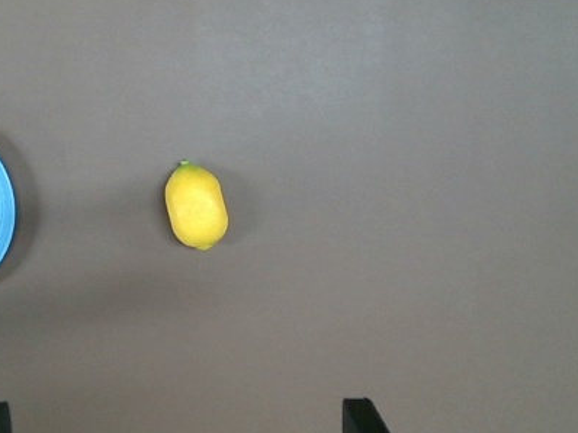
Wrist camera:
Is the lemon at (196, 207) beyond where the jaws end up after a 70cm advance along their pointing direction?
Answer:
no
